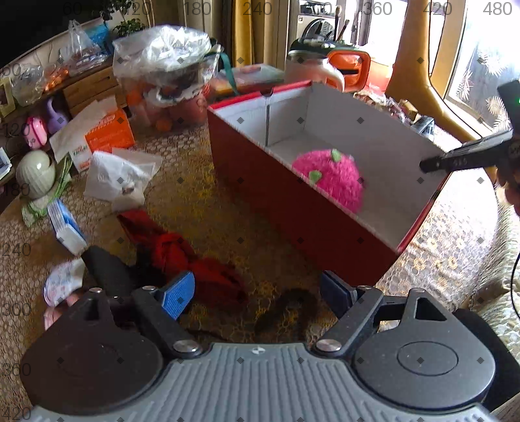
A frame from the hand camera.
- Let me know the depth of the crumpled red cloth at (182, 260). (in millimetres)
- 226 mm
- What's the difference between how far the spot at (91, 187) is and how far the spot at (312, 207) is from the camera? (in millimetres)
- 127 mm
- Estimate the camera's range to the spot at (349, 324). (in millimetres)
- 69 mm
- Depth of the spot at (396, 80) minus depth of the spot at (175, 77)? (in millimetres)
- 442 mm
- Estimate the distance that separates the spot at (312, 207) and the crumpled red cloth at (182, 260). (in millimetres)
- 132 mm
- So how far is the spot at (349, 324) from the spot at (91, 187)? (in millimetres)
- 422 mm
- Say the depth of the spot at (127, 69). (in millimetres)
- 308 mm
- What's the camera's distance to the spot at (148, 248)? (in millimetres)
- 243 mm
